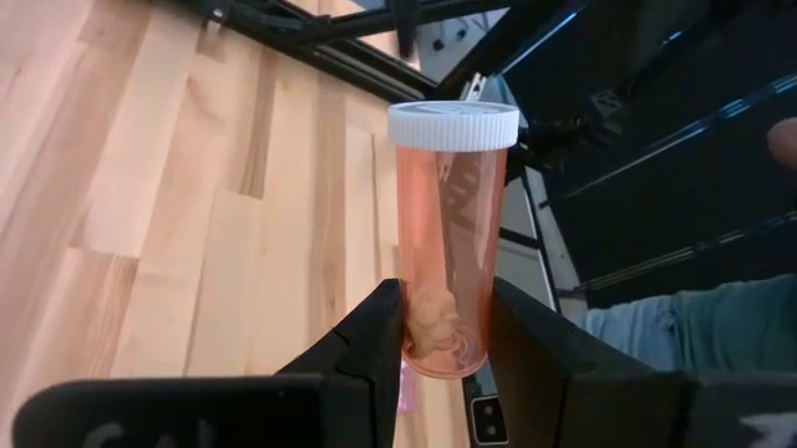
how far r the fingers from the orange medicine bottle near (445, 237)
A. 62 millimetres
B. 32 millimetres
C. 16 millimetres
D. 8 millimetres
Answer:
B
